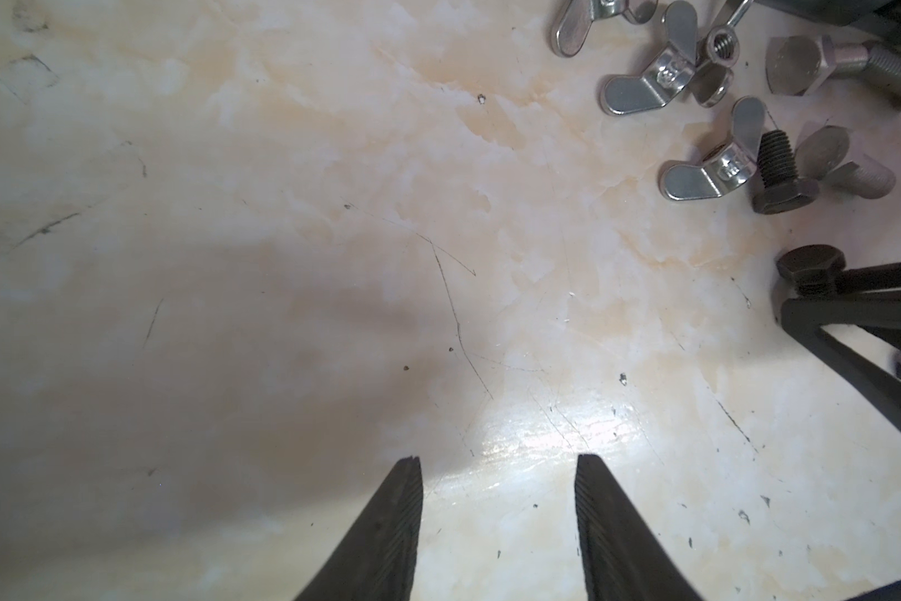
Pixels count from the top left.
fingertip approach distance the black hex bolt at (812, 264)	4 in
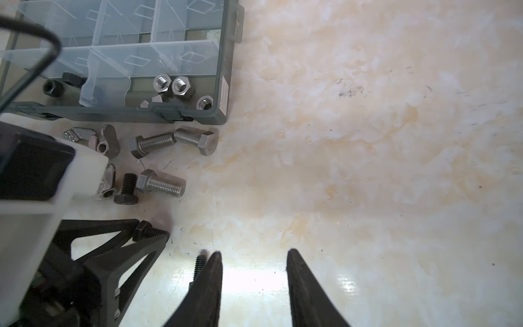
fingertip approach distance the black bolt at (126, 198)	4 in
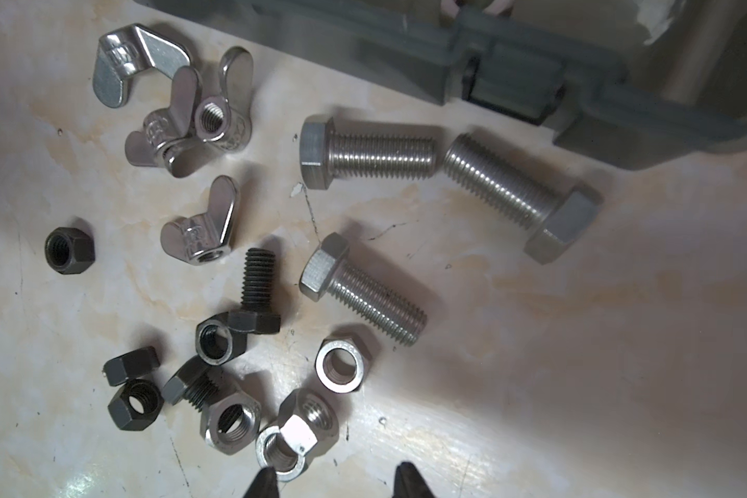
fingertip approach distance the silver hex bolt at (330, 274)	2 in
